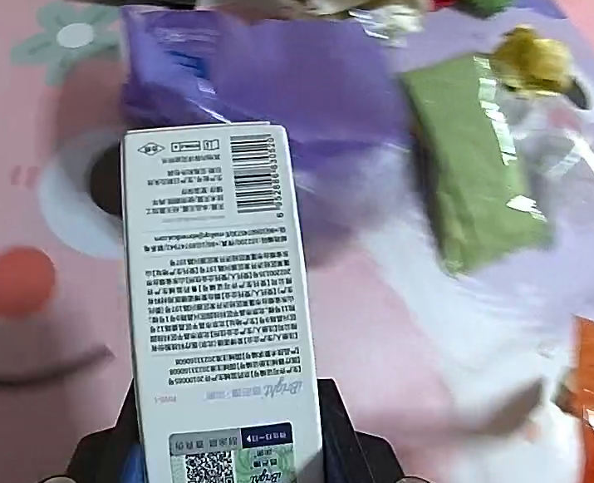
Point to the crumpled purple plastic bag, then give the depth in centimeters. Answer: (261, 75), 18.4 cm
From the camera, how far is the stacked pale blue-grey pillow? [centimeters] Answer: not found
Do you see a crumpled yellow-gold foil wad anywhere? Answer: yes
